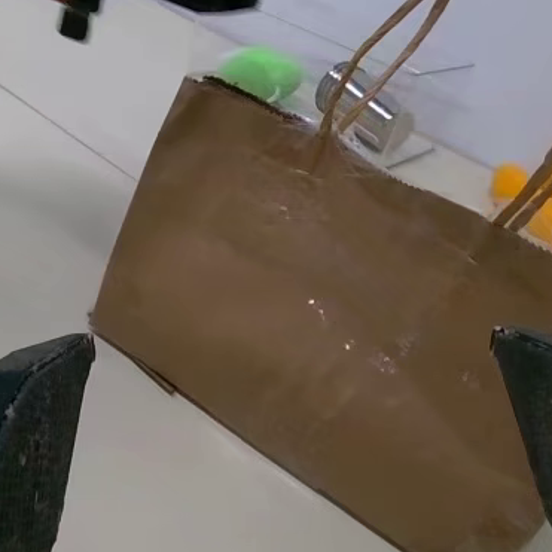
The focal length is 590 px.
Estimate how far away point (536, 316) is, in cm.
20.1
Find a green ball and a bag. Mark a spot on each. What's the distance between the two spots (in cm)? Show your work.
Green ball: pixel (265, 73), depth ≈ 59.9 cm
Bag: pixel (311, 296), depth ≈ 24.0 cm
Difference in the image plane ≈ 22.9 cm
Depth difference = 59.9 − 24.0 = 35.9 cm
Total distance = √(difference in the image plane² + depth difference²) = √(22.9² + 35.9²) = 42.6 cm
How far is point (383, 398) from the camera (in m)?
0.231
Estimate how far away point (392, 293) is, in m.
0.225
